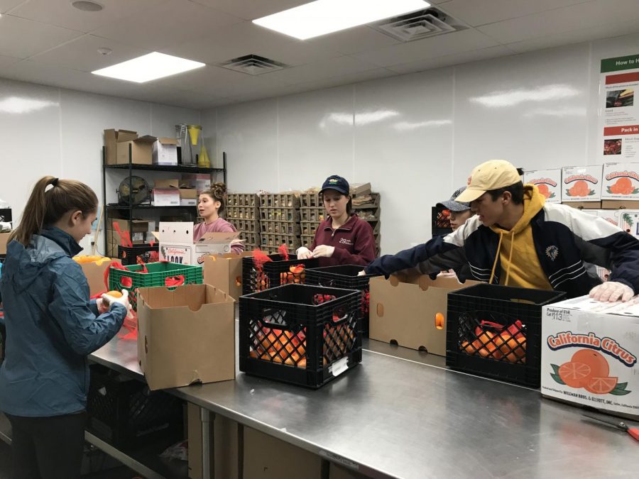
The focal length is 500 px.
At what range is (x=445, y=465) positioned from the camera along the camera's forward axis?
3.67 feet

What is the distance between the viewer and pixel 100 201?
234 inches

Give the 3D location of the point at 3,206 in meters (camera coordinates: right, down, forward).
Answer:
(-2.94, -0.30, 4.64)

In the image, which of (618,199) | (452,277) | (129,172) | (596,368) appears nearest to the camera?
(596,368)

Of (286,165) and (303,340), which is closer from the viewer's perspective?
(303,340)

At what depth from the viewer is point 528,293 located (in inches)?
69.2

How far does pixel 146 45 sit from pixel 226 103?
258cm

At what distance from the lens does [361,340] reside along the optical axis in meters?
1.88

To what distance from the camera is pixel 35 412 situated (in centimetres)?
164

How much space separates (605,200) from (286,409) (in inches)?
122

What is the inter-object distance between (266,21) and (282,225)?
2.51 meters

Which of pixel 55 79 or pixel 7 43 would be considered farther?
pixel 55 79

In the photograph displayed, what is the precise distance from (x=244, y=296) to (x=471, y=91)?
3.65m

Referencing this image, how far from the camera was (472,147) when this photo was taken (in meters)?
4.55

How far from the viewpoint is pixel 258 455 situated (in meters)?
1.57

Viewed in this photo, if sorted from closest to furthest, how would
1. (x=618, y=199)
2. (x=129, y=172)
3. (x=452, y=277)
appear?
(x=452, y=277)
(x=618, y=199)
(x=129, y=172)

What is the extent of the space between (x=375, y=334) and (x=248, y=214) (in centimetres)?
406

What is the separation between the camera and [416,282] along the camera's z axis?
2.20 m

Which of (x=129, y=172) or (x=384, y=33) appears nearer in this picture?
(x=384, y=33)

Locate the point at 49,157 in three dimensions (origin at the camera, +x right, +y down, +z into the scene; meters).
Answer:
(-2.96, -0.89, 5.46)

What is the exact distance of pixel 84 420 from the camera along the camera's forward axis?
1755mm

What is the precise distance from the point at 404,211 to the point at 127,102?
12.0 ft

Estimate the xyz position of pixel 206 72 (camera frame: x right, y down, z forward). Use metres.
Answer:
(-1.08, -1.61, 4.79)
